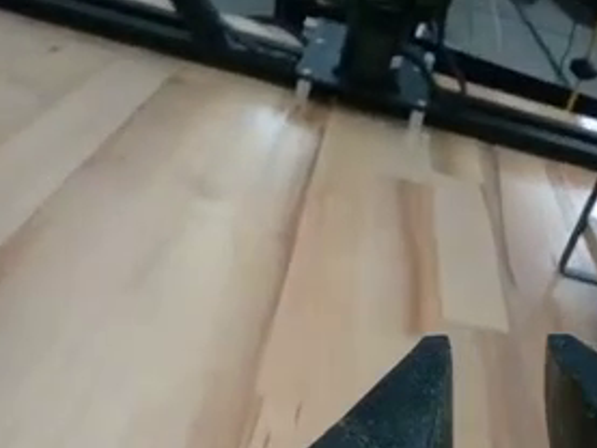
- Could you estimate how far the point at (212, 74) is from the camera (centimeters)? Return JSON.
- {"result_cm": 62.6}
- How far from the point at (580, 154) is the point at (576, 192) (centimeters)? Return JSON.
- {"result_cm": 7.1}
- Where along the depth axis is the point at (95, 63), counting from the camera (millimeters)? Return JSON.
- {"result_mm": 585}
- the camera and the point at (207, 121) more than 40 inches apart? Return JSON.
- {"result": false}
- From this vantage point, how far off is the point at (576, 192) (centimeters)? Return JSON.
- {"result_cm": 58.7}
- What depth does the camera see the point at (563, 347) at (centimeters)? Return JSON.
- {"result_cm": 9.4}
